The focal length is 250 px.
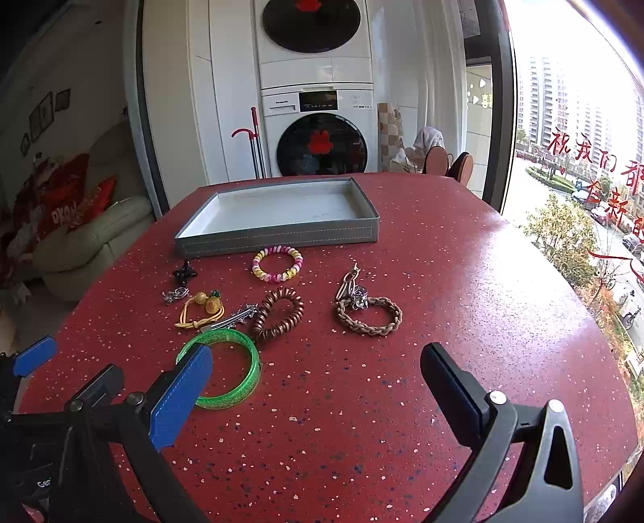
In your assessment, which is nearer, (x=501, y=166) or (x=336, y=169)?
(x=501, y=166)

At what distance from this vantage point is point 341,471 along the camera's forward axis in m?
0.12

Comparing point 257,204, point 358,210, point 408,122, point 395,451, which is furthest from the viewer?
point 408,122

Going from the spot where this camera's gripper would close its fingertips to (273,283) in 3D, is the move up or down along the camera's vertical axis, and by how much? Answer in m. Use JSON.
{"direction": "up", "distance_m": 0.027}

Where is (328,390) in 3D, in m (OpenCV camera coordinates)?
(0.010, 0.086, 0.169)

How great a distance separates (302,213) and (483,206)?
388 mm

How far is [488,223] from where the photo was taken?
1.203ft

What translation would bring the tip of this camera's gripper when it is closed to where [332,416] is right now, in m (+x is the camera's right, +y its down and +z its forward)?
(0.011, 0.062, 0.023)

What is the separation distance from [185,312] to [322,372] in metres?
0.16

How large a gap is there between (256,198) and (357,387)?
0.42 m

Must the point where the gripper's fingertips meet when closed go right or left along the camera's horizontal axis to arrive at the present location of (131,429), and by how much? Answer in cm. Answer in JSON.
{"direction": "left", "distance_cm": 5.4}

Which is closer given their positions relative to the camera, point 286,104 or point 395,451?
point 395,451

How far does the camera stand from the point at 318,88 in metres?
1.00

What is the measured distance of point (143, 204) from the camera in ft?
3.39

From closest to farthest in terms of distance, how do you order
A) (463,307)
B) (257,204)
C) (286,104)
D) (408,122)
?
(463,307)
(257,204)
(286,104)
(408,122)

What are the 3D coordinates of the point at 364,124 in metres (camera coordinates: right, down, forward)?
(0.261, -0.796, 1.120)

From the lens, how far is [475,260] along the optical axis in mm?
281

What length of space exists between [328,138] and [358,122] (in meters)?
0.18

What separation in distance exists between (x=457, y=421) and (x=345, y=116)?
1.35 m

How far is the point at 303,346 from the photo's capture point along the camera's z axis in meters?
0.20

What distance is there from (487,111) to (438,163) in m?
0.72

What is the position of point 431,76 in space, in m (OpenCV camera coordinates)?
(0.573, -0.979, 0.825)

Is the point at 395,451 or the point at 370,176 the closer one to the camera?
the point at 395,451

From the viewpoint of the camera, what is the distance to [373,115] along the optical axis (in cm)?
108.9

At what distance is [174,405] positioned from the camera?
68mm

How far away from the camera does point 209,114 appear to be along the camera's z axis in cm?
99.4

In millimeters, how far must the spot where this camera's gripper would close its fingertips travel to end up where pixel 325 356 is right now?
72
